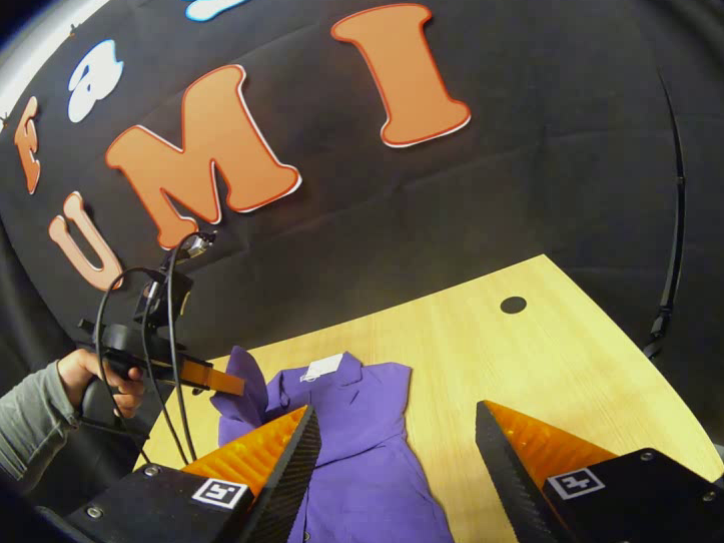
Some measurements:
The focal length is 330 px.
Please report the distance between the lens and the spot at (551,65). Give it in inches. Approximately 15 in.
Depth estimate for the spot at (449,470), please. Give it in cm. Approximately 33 cm.
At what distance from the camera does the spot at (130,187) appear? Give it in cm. Approximately 53 cm.
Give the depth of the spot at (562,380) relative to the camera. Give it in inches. Approximately 15 in.
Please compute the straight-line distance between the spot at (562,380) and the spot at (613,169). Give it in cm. Approximately 49 cm.
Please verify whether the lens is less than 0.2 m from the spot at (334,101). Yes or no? No.
